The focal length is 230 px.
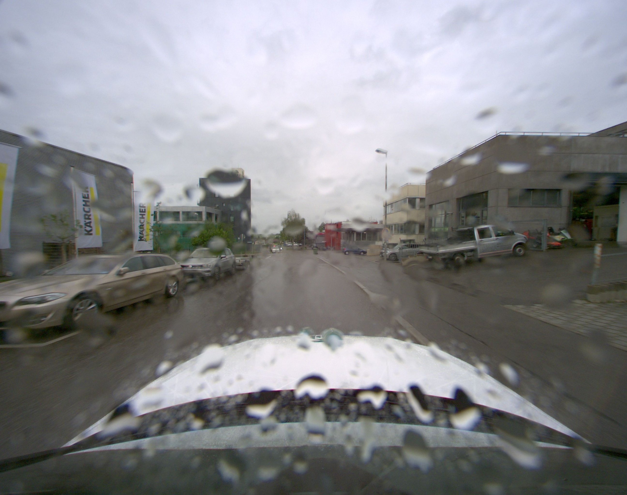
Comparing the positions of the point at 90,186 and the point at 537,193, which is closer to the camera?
the point at 90,186

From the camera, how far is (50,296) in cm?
431

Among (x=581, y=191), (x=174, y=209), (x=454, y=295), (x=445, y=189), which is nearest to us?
(x=454, y=295)

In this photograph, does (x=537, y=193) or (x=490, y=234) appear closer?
(x=490, y=234)

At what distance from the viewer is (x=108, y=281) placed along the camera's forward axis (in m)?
5.30

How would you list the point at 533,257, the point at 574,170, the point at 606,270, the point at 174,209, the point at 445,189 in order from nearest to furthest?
the point at 606,270 < the point at 533,257 < the point at 574,170 < the point at 445,189 < the point at 174,209

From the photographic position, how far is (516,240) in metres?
12.5

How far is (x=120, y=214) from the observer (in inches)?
740

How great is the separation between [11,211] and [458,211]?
26.8 m

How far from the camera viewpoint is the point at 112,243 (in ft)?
52.0

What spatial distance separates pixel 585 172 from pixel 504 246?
9332 millimetres

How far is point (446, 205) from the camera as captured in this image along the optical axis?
73.1 ft

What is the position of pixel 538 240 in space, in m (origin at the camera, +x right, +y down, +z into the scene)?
(13.50, -0.33, 14.34)

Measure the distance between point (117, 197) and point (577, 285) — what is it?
86.8 ft

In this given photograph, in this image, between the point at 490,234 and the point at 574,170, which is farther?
the point at 574,170

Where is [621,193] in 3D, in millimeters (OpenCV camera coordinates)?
(21542, -3649, 16634)

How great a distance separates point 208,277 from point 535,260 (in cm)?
1526

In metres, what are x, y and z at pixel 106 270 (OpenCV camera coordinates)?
(-5.05, 0.58, 5.60)

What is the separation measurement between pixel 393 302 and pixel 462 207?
1852 centimetres

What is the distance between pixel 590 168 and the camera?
1597 cm

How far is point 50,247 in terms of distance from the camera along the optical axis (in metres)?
13.6

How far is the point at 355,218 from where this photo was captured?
7499 cm

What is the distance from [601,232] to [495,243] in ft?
49.8
